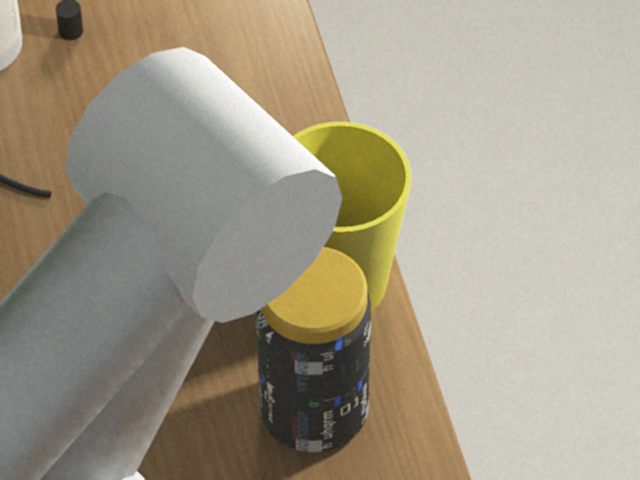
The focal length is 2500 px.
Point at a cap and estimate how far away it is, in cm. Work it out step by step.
Location: (69, 19)
Endpoints: (57, 21), (81, 18)
Size in pixels = sqrt((81 - 57)^2 + (21 - 18)^2) = 24 px
Physical size: about 1.7 cm
Distance from the camera = focal length * physical size / size in pixels = 2500 * 1.7 / 24 = 177.1 cm
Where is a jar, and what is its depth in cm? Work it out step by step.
Location: (316, 356)
Endpoints: (257, 349), (369, 349)
Size in pixels = 369 - 257 = 112 px
Physical size: about 6.7 cm
Distance from the camera = focal length * physical size / size in pixels = 2500 * 6.7 / 112 = 149.6 cm
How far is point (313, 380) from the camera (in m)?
1.480
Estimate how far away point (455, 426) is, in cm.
236.5
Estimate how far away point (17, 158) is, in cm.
169.2
